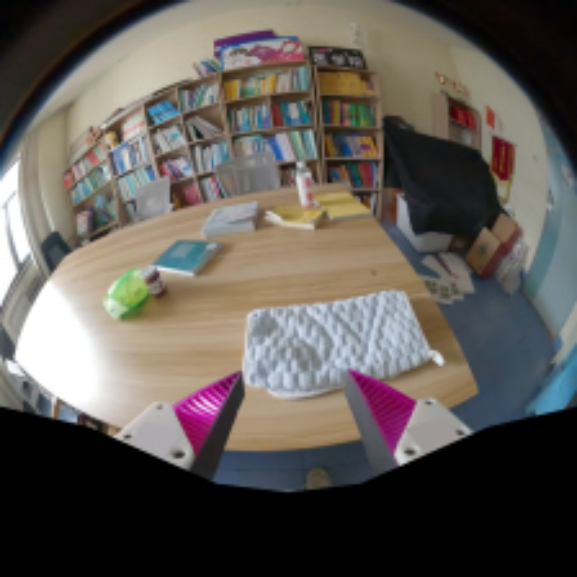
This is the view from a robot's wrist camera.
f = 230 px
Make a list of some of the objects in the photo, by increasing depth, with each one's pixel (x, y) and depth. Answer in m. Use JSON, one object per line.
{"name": "small brown jar", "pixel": [150, 276], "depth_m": 0.558}
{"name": "green plastic bag", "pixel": [127, 292], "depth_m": 0.559}
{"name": "teal book", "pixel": [186, 256], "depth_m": 0.731}
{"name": "white bottle", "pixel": [302, 173], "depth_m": 0.802}
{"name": "yellow book", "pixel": [300, 217], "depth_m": 0.822}
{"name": "gray book", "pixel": [227, 220], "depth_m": 0.847}
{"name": "yellow book", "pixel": [338, 207], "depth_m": 0.882}
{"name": "black cloth cover", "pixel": [449, 186], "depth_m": 1.497}
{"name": "gray chair", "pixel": [256, 173], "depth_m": 1.588}
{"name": "cardboard box", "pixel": [434, 240], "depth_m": 1.722}
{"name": "gray chair", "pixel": [153, 199], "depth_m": 1.874}

